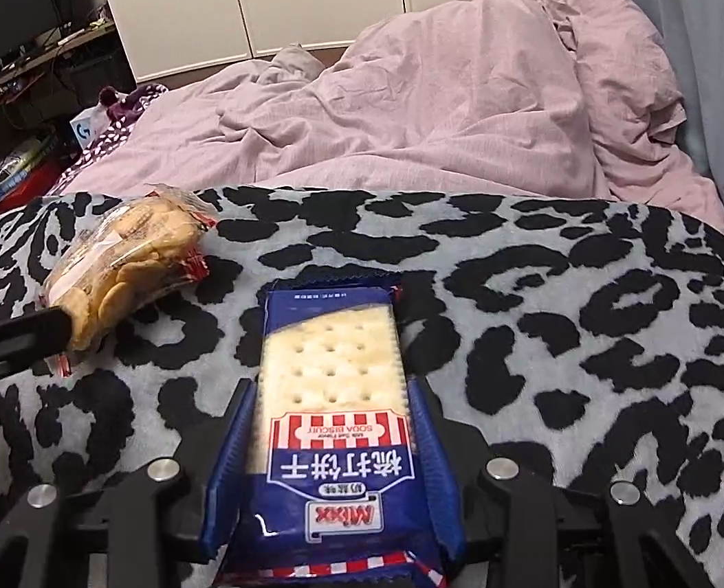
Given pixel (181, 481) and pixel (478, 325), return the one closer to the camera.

Pixel (181, 481)

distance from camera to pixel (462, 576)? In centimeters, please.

10.5 cm

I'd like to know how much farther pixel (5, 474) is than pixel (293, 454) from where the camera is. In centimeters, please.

2.6 cm

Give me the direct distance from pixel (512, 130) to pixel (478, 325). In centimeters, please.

41.0 cm

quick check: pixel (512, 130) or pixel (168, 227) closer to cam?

Pixel (168, 227)

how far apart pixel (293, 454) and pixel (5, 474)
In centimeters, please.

15.3 cm

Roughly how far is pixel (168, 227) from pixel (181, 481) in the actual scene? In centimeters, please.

13.8 cm

